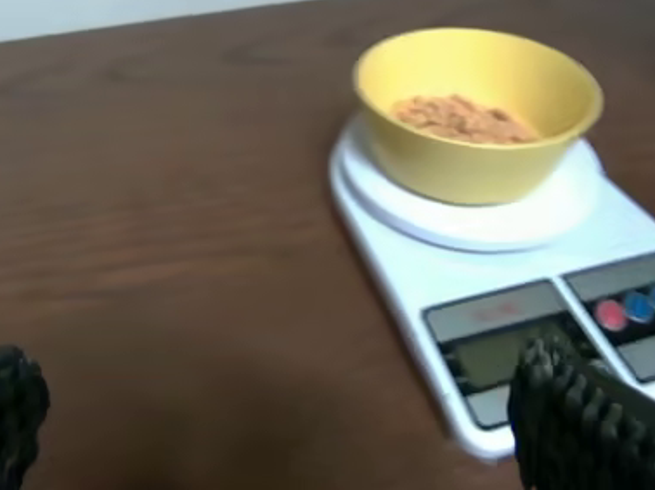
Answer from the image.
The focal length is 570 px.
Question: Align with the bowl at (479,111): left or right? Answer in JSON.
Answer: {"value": "right"}

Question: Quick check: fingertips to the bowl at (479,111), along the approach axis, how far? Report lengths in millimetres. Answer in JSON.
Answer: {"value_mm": 240}

